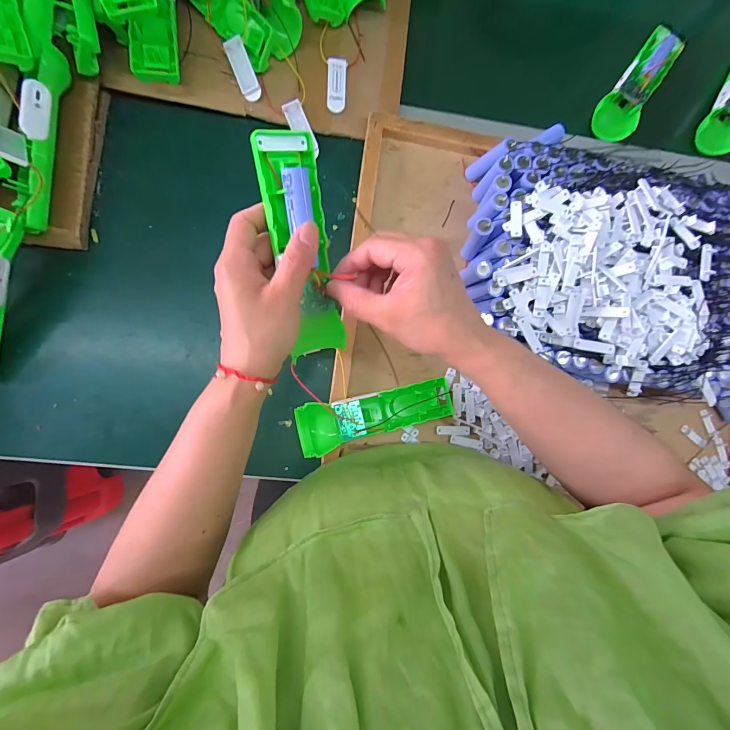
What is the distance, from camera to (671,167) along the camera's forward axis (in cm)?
36.1

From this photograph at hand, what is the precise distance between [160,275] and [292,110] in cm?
23.4

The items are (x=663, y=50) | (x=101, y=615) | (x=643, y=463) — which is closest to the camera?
(x=101, y=615)

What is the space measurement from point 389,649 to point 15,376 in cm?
43.2

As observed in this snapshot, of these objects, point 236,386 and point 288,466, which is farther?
point 288,466

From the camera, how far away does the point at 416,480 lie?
27.8cm

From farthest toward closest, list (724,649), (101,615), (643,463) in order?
(643,463) > (101,615) > (724,649)

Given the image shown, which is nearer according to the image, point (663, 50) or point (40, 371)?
point (40, 371)

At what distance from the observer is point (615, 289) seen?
0.326 m

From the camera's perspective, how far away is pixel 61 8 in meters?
0.329

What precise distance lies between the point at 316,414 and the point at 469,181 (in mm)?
322

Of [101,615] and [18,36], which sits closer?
[101,615]

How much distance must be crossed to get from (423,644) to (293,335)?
19.8 centimetres

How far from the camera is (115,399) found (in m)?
0.367

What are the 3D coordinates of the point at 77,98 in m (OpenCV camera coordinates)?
(-0.290, -0.269, 0.351)

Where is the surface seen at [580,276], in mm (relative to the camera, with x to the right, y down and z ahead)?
(202, -83, 325)

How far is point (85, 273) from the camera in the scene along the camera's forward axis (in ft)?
1.214

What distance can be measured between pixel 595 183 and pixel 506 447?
291 mm

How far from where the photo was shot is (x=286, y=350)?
0.828 feet

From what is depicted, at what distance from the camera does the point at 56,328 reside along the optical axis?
1.204 feet

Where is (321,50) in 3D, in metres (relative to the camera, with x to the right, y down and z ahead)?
(-0.050, -0.358, 0.396)

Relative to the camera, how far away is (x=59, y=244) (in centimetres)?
35.9

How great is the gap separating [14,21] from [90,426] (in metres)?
0.369
